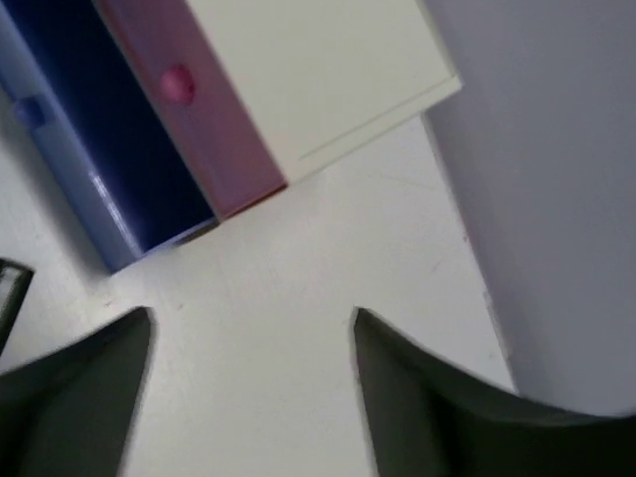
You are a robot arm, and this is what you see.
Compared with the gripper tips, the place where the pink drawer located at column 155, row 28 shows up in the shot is higher.
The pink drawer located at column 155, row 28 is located 0.175 m from the end effector's fingertips.
